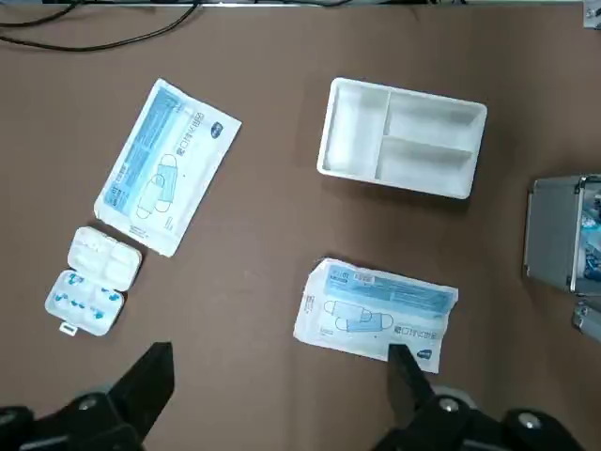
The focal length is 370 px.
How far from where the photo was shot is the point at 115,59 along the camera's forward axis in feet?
1.875

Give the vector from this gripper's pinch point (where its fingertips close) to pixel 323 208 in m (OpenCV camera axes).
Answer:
(0.042, -0.087, 0.429)

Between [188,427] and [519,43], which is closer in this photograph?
[519,43]

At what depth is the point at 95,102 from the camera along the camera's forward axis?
0.577 meters

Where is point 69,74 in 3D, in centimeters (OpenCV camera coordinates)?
(-37.1, -24.8, 57.4)

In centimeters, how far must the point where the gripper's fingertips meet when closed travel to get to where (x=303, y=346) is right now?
46.8

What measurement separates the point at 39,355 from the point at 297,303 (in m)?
0.444

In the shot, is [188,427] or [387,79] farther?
[188,427]

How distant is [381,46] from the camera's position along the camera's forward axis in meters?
0.565

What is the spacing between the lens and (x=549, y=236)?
0.518 m

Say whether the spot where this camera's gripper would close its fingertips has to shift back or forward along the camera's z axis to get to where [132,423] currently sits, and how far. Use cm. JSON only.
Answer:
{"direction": "back", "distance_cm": 4.8}

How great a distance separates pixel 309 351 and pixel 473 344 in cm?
27.2

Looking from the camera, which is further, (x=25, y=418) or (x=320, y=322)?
(x=320, y=322)

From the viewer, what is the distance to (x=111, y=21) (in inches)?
22.34

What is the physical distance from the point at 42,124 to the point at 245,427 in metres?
0.598

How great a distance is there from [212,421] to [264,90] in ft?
1.816

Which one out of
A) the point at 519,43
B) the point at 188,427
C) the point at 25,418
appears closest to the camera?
the point at 25,418

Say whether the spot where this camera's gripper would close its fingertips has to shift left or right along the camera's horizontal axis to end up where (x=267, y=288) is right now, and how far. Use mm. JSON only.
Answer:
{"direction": "left", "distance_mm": 49}

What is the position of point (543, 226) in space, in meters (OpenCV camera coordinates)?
(0.356, -0.006, 0.534)

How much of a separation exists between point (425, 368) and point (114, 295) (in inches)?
20.63

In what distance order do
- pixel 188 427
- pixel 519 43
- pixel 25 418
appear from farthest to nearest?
pixel 188 427 → pixel 519 43 → pixel 25 418

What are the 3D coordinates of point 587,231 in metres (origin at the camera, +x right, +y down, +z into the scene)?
(0.427, 0.001, 0.540)

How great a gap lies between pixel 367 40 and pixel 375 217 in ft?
0.906

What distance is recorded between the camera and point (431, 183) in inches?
22.81

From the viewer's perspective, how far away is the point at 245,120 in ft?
1.889

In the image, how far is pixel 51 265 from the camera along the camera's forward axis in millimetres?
597

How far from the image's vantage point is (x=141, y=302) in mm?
600
